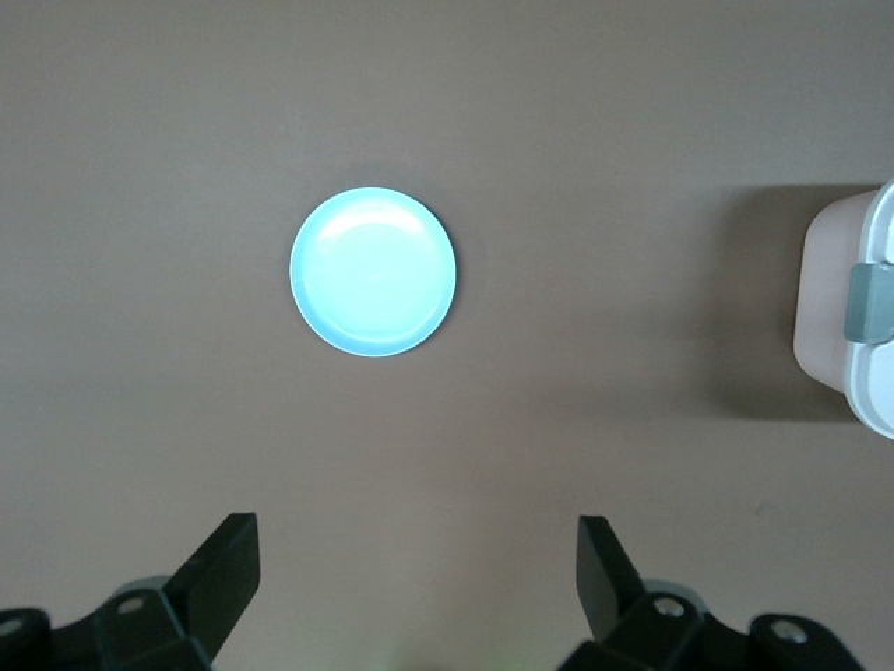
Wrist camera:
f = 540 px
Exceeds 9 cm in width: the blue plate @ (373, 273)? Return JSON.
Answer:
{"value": true}
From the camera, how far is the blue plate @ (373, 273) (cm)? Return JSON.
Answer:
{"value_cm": 60.7}
